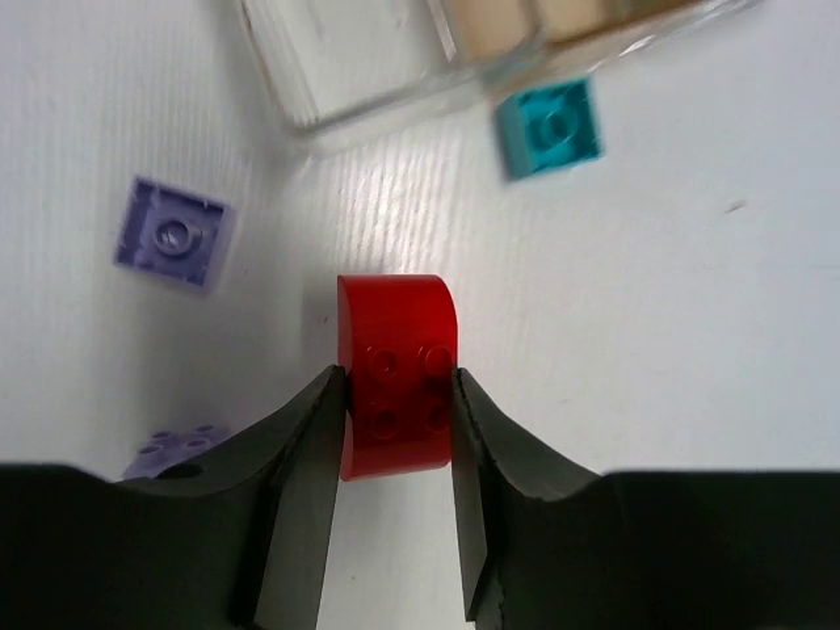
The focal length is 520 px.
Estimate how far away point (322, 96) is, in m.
0.20
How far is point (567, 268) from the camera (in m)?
0.23
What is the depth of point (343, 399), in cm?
13.9
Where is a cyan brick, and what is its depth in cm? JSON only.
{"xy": [551, 127], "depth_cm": 20.3}
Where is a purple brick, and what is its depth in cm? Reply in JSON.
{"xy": [172, 234], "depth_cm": 17.7}
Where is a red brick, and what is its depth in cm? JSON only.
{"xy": [394, 356], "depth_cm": 14.3}
